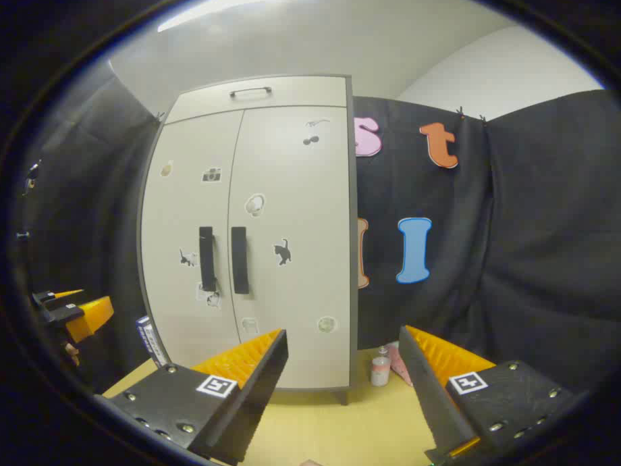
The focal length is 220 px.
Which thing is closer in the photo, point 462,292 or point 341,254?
point 341,254

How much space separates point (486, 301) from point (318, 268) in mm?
960

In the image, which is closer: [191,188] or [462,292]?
[191,188]

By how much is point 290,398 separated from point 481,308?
102.8 cm

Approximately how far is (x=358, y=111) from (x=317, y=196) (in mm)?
880

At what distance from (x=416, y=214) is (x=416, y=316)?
0.620m

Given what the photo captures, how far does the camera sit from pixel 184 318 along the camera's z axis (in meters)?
0.456

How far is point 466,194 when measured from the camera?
906mm

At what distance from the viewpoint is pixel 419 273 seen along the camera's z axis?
965 millimetres

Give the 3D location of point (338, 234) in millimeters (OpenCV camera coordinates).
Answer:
(59, 2, 454)

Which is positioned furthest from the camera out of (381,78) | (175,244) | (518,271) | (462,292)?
(381,78)

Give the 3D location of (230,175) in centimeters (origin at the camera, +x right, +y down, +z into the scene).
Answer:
(-18.5, -14.8, 45.6)

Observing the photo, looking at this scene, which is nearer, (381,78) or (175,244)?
(175,244)

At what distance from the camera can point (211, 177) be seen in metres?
0.454

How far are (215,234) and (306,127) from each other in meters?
0.346

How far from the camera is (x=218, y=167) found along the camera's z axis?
455 mm

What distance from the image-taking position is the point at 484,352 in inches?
27.42

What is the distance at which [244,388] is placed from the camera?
74 mm

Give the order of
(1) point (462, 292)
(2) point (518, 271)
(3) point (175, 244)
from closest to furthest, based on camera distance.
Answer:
(3) point (175, 244) < (2) point (518, 271) < (1) point (462, 292)

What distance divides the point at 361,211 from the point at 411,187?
29.4cm

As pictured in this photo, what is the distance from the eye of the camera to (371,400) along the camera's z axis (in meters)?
0.509

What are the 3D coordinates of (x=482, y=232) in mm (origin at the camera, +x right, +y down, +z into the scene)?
(849, -11, 835)

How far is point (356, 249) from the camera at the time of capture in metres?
0.450
